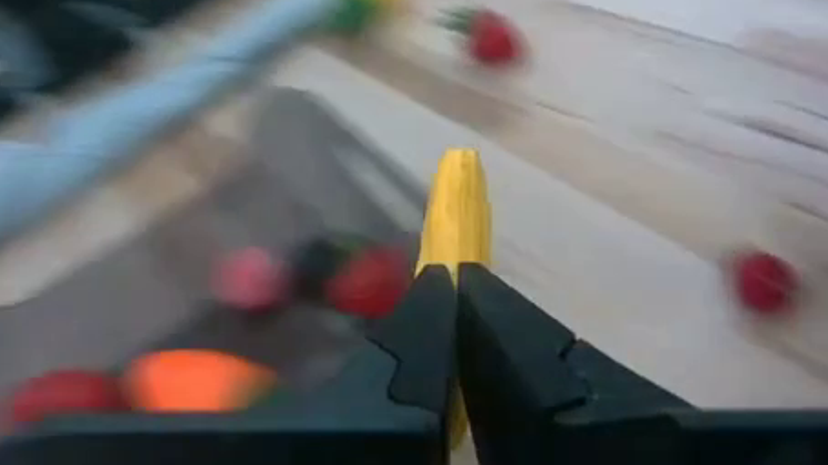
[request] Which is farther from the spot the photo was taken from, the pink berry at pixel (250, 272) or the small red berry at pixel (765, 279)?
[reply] The pink berry.
